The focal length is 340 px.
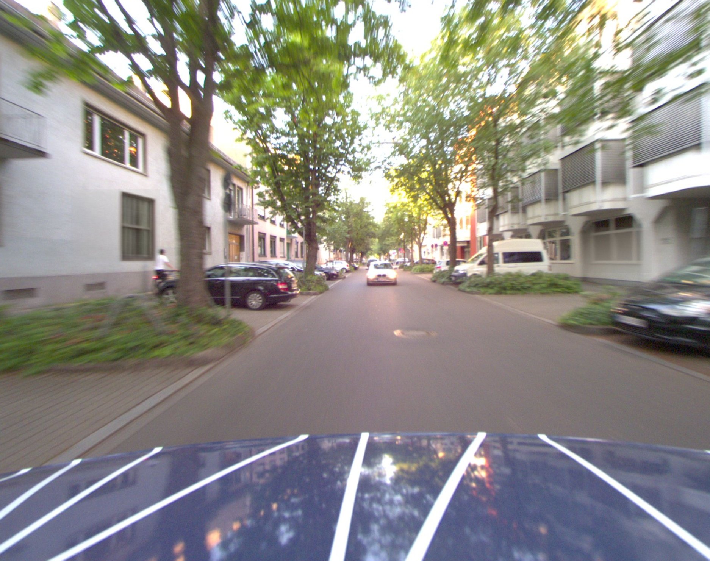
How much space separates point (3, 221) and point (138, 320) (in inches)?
244

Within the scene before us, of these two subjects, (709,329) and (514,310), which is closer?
(709,329)

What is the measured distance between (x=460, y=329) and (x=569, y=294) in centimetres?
749

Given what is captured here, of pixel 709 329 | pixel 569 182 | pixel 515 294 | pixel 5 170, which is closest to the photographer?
pixel 709 329

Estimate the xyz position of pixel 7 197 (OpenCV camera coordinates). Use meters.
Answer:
(-8.70, -2.09, 8.84)

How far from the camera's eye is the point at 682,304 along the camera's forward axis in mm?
5073

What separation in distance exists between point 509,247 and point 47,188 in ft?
58.9

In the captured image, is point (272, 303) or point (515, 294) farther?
point (515, 294)

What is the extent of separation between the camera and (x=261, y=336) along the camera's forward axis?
7.82 m

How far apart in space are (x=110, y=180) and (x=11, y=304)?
5152 mm

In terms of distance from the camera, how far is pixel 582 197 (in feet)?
49.9

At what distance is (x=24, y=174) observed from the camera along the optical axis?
30.3 feet

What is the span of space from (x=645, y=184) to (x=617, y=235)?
2.74 meters

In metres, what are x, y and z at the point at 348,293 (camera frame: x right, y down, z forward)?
(-0.28, 0.57, 16.63)

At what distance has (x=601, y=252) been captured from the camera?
53.4 feet

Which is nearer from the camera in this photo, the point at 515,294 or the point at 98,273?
the point at 98,273

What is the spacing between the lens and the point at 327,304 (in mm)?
13035

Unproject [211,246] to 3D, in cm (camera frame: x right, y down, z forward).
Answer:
(-806, -197, 1969)

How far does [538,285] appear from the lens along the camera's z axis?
13676mm

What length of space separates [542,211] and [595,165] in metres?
5.00

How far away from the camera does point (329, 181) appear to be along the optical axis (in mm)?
17346

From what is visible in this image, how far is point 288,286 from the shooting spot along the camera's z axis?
11106mm

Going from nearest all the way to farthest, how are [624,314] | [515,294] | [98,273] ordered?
[624,314]
[98,273]
[515,294]
